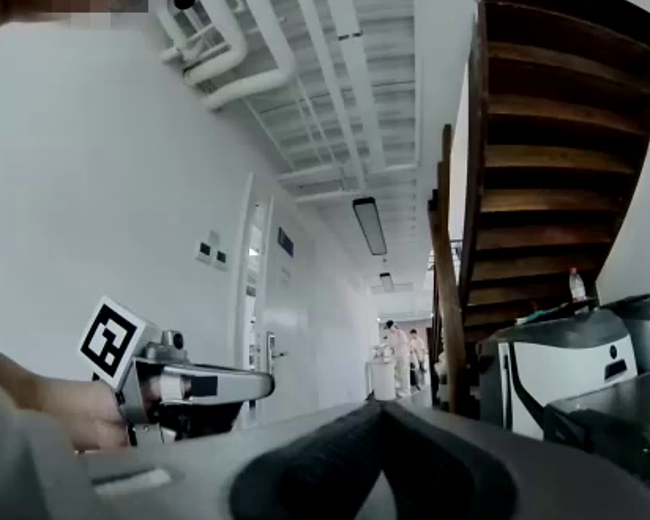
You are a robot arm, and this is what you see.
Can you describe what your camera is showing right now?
I see a white-walled hallway with exposed pipes on the ceiling, a wooden staircase on the right, people in light clothing in the distance, and a hand holding a device with a black-and-white square marker on the left.
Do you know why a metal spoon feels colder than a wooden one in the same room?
Metal conducts heat away from your hand faster than wood does, so it feels colder even at the same temperature.
what is distance of the spot at [445, 333] to the camera
Use inches.
66.8 inches
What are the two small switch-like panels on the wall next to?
They are next to the doorway.
Is the spot at [483, 120] set back farther from the camera than the spot at [518, 293]? Write 1 for yes and 0 for no.
0
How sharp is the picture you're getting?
Somewhat soft and grainy, especially far away.
